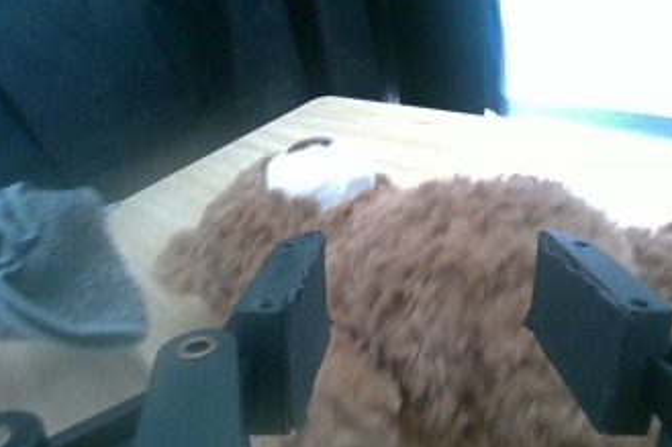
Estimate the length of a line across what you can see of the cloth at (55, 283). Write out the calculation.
True span ≈ 8.4 cm
Endpoints: (55, 190), (55, 341)
Span in pixels = 341 − 190 = 151 px
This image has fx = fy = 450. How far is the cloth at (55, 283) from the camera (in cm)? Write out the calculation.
Depth = focal length × true span / span in pixels = 450 × 8.4 / 151 = 25.0 cm
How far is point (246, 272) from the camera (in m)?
0.230
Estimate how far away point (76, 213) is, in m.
0.248
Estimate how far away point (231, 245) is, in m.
0.236
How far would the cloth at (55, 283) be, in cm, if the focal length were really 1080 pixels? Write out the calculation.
Depth = focal length × true span / span in pixels = 1080 × 8.4 / 151 = 60.1 cm
